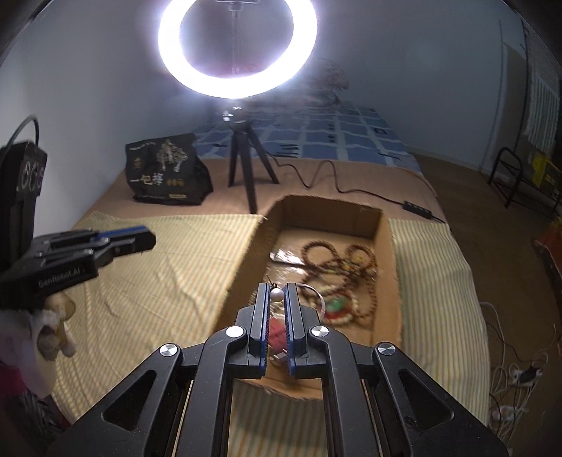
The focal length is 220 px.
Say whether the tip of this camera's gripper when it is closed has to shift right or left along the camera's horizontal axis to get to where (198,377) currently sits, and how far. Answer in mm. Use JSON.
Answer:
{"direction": "left", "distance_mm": 25}

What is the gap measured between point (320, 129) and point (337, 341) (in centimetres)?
89.2

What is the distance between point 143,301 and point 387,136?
99.0cm

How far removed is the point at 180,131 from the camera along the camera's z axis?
0.90m

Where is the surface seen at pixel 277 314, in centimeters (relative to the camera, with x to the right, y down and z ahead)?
(0.1, 9.9, 25.6)

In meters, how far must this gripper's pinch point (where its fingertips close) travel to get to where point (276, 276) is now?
0.17

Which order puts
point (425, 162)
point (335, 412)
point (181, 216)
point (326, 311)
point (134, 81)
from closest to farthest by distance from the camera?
point (335, 412), point (326, 311), point (181, 216), point (134, 81), point (425, 162)

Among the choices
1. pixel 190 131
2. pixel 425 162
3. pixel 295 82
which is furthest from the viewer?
pixel 425 162

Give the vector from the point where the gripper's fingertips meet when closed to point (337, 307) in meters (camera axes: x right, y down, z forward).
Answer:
(0.074, 0.054, 0.122)

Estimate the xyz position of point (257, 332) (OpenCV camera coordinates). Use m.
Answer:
(-0.008, 0.039, 0.080)

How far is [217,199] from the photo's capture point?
0.46 m

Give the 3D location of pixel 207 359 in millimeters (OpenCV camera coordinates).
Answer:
(-24, 42, 62)

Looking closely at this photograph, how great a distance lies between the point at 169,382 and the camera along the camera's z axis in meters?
0.05

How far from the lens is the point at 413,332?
218 millimetres

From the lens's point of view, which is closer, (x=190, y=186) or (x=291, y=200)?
(x=291, y=200)

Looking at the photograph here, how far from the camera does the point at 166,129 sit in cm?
80.3

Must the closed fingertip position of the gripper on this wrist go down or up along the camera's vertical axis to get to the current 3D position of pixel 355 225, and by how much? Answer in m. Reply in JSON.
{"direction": "up", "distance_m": 0.050}

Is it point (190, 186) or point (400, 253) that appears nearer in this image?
point (400, 253)

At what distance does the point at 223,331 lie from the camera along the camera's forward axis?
0.08m

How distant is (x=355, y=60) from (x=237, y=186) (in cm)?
134.0

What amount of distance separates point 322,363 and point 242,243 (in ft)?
0.99

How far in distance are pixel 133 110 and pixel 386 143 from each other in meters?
0.98

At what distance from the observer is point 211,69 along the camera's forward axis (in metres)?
0.27

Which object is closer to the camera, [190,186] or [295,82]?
[190,186]

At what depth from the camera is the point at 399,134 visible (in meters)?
1.33

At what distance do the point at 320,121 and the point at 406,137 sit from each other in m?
0.93

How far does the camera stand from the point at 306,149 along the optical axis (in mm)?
650
